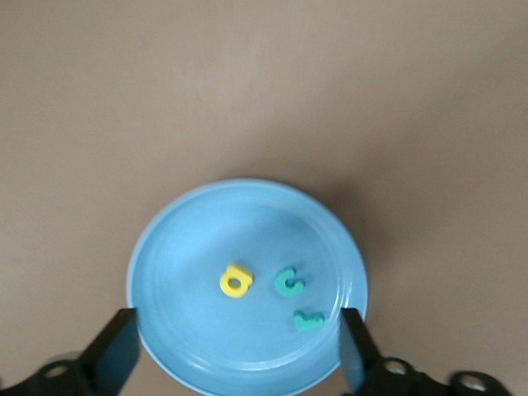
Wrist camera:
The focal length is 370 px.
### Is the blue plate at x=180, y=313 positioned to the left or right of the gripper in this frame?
Left

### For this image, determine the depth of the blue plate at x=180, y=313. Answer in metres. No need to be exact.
0.32 metres

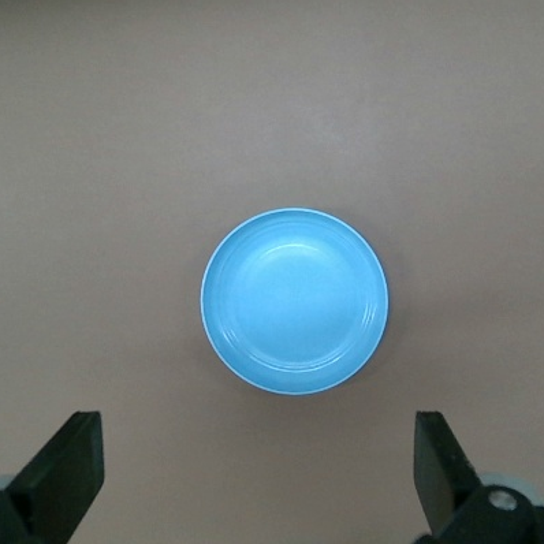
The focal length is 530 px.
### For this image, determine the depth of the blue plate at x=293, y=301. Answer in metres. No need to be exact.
0.57 metres

